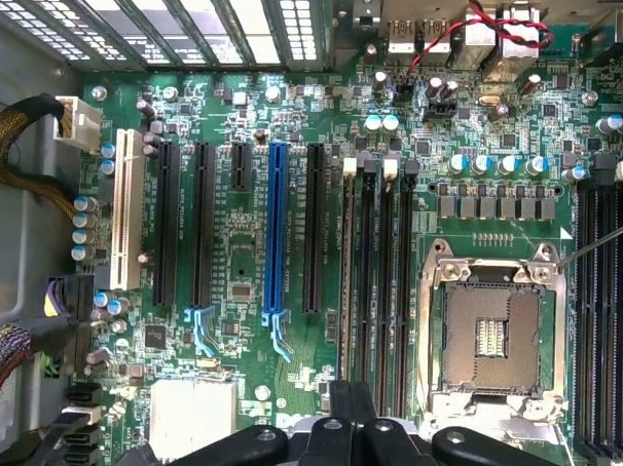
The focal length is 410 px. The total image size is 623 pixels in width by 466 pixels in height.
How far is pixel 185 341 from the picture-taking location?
22.3 cm

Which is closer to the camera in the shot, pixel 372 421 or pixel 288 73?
pixel 372 421

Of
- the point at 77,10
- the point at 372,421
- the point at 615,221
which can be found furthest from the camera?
the point at 615,221

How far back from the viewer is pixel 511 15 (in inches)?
7.48

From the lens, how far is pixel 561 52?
214 millimetres

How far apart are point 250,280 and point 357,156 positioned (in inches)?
3.53

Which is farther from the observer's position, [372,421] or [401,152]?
[401,152]

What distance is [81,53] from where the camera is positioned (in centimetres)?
21.5

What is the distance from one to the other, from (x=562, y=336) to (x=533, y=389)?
3.2 cm

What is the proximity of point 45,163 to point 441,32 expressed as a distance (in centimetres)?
22.0

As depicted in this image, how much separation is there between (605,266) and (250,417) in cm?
20.5

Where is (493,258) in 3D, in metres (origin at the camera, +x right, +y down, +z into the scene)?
(0.097, 0.013, 0.213)

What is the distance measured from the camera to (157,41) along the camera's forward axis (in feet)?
0.663

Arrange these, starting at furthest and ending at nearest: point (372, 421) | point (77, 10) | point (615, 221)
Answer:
point (615, 221), point (77, 10), point (372, 421)

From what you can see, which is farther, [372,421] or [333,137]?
[333,137]

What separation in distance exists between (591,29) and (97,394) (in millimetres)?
328

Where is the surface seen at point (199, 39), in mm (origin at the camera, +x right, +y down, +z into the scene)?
(-55, -95, 200)

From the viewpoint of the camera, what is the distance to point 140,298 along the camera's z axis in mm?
227

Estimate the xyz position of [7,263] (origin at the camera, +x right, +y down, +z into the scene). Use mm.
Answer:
(-146, 15, 194)

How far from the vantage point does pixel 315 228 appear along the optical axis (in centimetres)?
21.5

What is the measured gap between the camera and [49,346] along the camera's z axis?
0.547 ft

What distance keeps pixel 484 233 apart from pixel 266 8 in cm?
15.3

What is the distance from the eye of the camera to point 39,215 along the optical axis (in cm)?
21.2
